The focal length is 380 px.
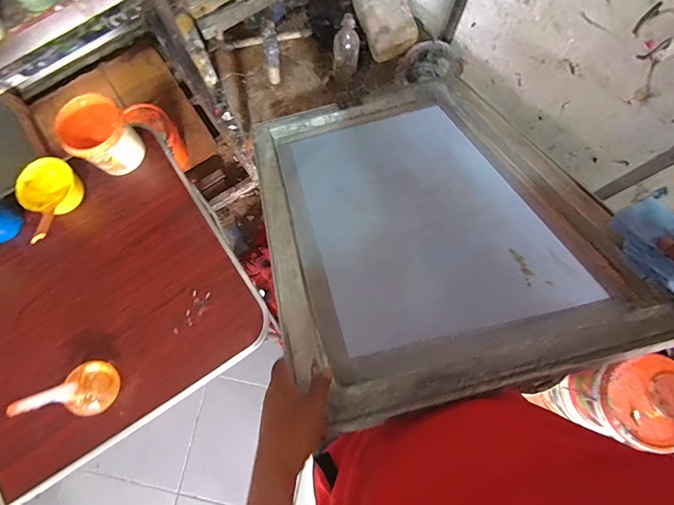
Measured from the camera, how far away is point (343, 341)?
1.582 ft

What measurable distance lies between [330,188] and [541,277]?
360 mm

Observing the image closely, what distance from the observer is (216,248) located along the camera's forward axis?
0.778 m

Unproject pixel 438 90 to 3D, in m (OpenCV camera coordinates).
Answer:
(0.222, -0.361, 0.855)

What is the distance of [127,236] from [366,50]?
3.829 feet

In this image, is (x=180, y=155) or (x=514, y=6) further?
(x=180, y=155)

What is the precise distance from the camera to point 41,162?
29.92 inches

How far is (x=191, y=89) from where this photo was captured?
4.838 ft

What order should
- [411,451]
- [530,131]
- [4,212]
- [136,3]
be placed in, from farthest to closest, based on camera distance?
[530,131] > [136,3] > [4,212] > [411,451]

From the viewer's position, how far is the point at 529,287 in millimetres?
503

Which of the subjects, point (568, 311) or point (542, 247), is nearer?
point (568, 311)

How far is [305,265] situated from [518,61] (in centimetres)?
105.5

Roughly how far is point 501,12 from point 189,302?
1203 mm

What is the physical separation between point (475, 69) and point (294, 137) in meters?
0.876

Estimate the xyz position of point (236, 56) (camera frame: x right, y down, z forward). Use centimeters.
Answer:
(-40.1, -77.4, 147.1)

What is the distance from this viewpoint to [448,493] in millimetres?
308

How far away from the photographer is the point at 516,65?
120.7 centimetres

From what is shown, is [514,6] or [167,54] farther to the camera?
[167,54]

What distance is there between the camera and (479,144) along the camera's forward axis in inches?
28.23

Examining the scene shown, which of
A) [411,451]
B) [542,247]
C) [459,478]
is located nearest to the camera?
[459,478]

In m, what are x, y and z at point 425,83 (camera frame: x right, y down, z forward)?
(0.196, -0.382, 0.865)

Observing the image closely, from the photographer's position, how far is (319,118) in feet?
2.701

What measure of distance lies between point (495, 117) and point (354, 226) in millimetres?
366
